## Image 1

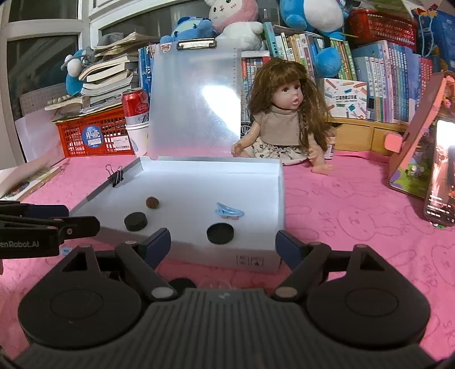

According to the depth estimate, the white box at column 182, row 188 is 371mm from the camera.
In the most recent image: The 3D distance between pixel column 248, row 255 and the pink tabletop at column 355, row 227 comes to 169mm.
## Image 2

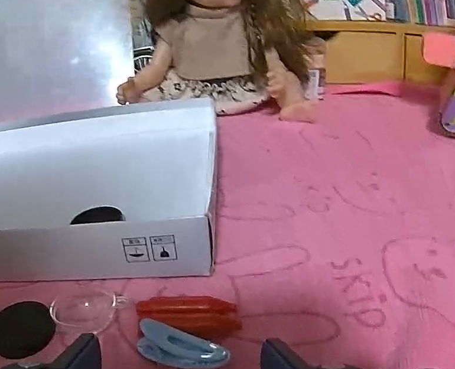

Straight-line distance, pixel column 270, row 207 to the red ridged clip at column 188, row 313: 120mm.
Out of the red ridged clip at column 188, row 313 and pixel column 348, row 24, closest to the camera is the red ridged clip at column 188, row 313.
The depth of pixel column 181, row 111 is 415mm.
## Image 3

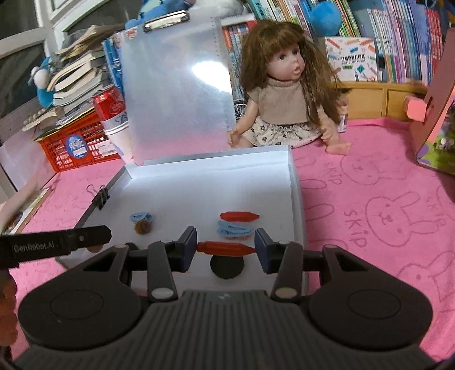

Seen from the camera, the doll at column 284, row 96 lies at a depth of 328mm.
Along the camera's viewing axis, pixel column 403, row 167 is 249mm out.
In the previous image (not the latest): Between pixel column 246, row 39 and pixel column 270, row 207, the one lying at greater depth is pixel column 246, row 39.
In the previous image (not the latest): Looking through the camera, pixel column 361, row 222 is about 269mm away.
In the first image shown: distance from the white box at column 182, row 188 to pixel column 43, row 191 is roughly 402mm
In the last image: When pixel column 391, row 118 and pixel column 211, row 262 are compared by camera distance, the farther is pixel column 391, row 118.
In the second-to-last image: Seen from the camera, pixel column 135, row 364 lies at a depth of 173mm.
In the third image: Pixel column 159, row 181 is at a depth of 353mm.
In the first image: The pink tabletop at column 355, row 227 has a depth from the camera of 249mm.
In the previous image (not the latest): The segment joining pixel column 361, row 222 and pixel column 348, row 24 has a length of 349mm.
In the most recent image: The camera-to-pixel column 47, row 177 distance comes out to 554mm.
